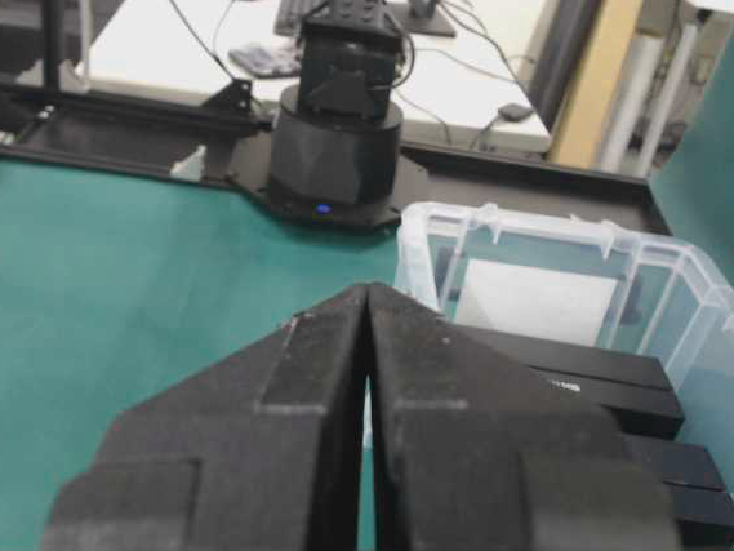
the point at <190, 511> z-depth: 8 cm
d(the point at <190, 511>, the point at <27, 514>): 43 cm
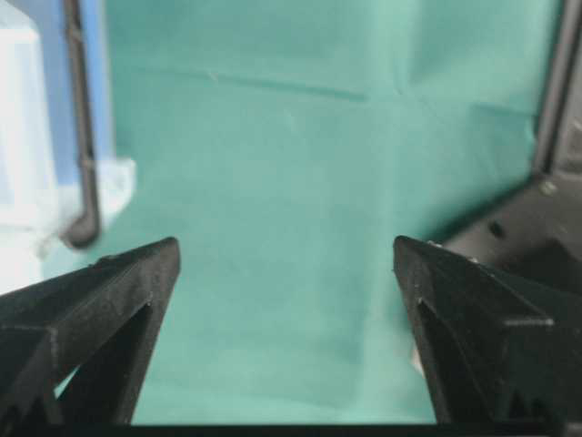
the point at <225, 30> z-depth: 36 cm
d(the point at <247, 59>, the point at <509, 215>): 19 cm
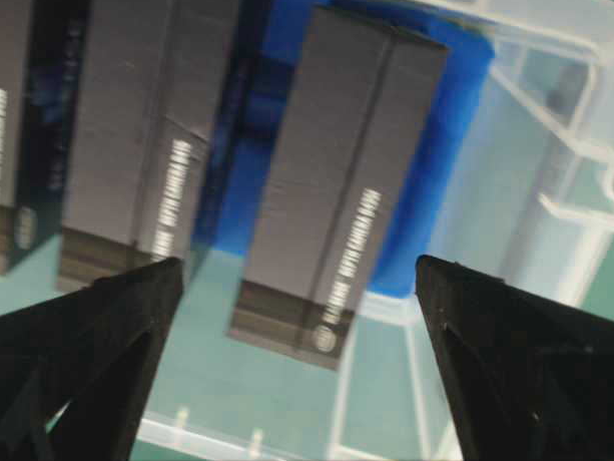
the point at <483, 354> z-depth: 12 cm
d(the point at <304, 429>, the point at <175, 86>): 16 cm
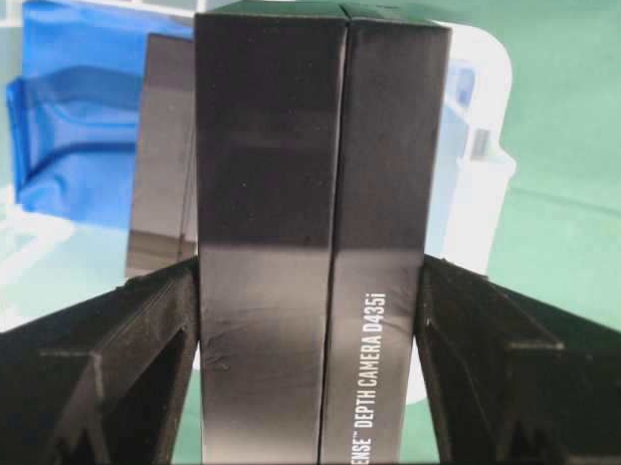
the point at <533, 56> z-depth: 44 cm
d(the point at <363, 133>, the point at <596, 183>): 38 cm
